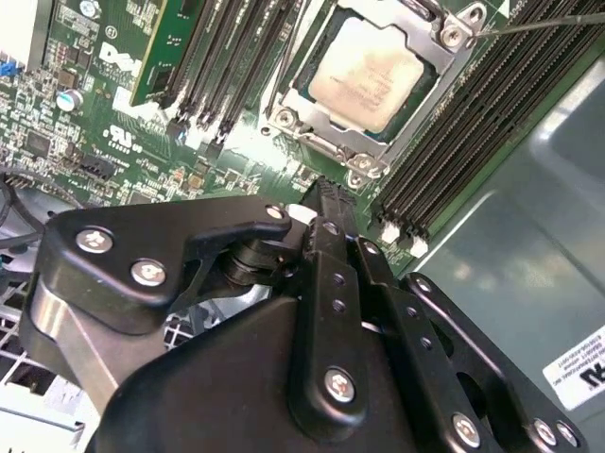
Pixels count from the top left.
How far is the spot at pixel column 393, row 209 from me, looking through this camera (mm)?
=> 211 mm
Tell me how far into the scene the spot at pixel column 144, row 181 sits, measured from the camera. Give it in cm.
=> 20.9 cm
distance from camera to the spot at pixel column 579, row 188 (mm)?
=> 157 mm
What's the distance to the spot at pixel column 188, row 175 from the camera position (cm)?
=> 20.7 cm
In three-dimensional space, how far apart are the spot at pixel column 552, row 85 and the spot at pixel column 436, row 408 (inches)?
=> 7.0 in
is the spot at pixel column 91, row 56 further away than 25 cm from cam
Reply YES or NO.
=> NO
